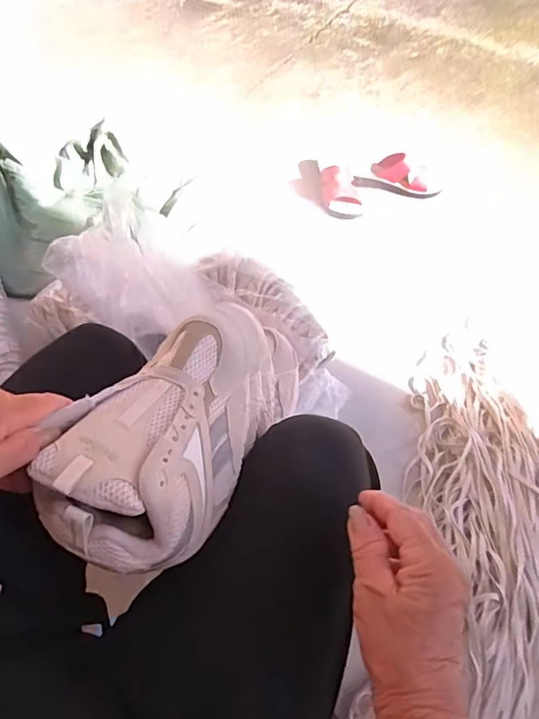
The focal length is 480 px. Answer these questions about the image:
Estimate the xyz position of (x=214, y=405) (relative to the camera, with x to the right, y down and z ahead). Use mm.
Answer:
(-42, 36, 370)

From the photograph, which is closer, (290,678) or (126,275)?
(290,678)

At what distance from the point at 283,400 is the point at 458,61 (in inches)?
62.83

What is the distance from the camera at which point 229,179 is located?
1148 mm

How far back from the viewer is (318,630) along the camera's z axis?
334 mm

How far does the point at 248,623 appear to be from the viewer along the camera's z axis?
1.112 ft

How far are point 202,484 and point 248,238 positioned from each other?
0.850 metres

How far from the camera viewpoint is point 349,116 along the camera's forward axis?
136.8 centimetres

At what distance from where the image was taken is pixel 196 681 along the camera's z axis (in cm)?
31.9

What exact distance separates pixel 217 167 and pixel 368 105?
0.564 meters

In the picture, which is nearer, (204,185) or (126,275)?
(126,275)

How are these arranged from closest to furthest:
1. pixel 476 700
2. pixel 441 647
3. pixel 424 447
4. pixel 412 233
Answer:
1. pixel 441 647
2. pixel 476 700
3. pixel 424 447
4. pixel 412 233

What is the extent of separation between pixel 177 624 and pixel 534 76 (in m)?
1.854

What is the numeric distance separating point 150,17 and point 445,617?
81.63 inches

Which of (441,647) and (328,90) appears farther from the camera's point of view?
(328,90)

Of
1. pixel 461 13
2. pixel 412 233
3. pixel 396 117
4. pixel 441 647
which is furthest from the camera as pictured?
pixel 461 13

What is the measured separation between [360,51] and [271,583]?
1.751 meters

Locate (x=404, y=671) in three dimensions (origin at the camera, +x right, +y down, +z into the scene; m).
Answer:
(0.067, 0.154, 0.238)

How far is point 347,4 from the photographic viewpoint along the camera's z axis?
6.001 feet

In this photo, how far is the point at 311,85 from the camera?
1488 millimetres

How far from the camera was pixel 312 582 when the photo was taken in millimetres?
348

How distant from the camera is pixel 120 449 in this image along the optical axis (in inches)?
12.18

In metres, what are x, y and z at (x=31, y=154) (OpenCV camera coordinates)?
(-0.860, -0.740, 1.738)
